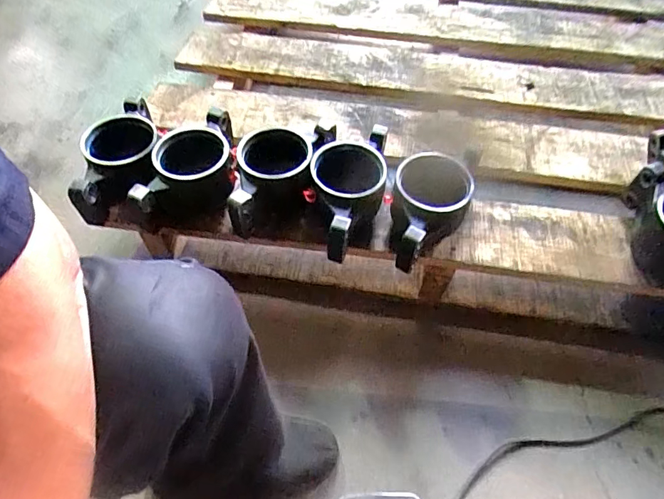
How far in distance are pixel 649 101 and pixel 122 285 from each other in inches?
44.51

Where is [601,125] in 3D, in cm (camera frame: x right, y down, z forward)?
(60.0, -27.7, 103.8)

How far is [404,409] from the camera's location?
2.378 ft

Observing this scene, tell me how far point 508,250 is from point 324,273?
313mm

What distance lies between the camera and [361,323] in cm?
80.2

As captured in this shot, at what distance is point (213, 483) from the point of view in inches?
25.35

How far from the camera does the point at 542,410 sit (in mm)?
719

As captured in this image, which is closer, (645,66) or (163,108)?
(163,108)

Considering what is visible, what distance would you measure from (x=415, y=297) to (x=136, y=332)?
603 mm

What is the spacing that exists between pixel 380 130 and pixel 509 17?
0.845m

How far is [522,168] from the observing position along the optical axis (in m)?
0.879

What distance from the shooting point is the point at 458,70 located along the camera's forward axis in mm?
1068

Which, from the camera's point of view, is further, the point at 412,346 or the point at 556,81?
the point at 556,81

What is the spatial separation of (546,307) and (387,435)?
0.357m

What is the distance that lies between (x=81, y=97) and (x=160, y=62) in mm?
217

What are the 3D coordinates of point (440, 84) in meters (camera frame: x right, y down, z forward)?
(0.240, -0.364, 1.028)

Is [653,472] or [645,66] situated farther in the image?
[645,66]

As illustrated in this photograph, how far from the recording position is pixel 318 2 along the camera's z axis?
4.092 ft

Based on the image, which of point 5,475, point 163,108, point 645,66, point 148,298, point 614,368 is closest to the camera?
point 5,475

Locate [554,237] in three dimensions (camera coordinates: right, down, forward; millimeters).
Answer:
(365, -20, 764)

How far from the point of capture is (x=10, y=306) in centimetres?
20.2

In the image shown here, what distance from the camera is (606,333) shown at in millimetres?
808

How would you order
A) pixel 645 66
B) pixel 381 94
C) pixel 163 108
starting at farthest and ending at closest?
pixel 645 66
pixel 381 94
pixel 163 108
